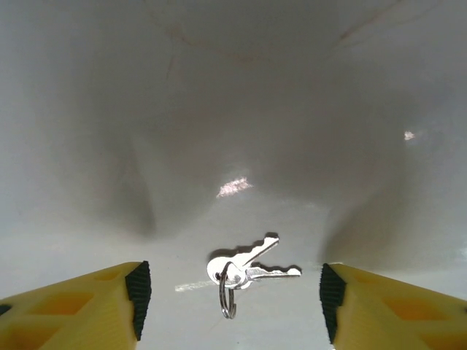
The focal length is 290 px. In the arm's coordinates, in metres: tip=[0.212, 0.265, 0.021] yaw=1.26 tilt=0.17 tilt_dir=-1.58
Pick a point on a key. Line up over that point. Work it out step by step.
Key: at (237, 270)
Going straight down, the gripper lands at: (239, 259)
Gap right in the image ≈ 0.000 m
Gap up in the image ≈ -0.005 m
Image right, in the arm's axes = (cos(yaw), sin(yaw)) = (cos(1.26), sin(1.26)) = (0.306, 0.952)
Image up, in the arm's axes = (-sin(yaw), cos(yaw)) = (-0.952, 0.306)
Move = gap right × image right + gap up × image up = 0.000 × (0.306, 0.952) + (-0.005) × (-0.952, 0.306) = (0.005, -0.002) m
New position = tip + move = (0.212, 0.265) + (0.005, -0.002) = (0.217, 0.263) m
Length of the move = √(0.005² + (-0.002)²) = 0.005 m
Lined up before the move (within 0.02 m)? 0.005 < 0.02, so yes
